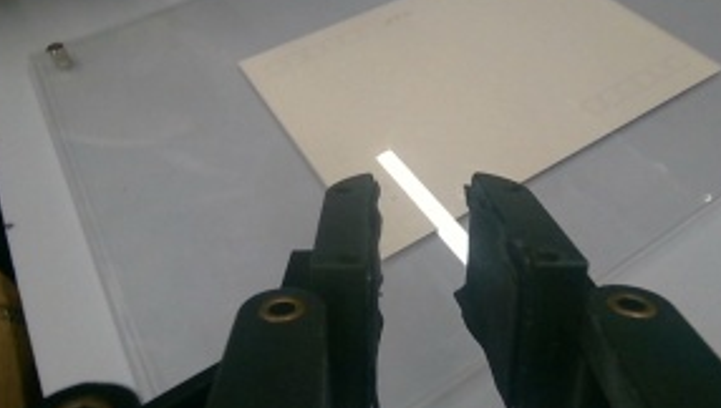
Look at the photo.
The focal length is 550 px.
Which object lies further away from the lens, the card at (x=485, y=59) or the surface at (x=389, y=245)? the card at (x=485, y=59)
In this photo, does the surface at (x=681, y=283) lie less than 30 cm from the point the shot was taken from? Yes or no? yes
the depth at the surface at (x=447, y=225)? 20.0 cm
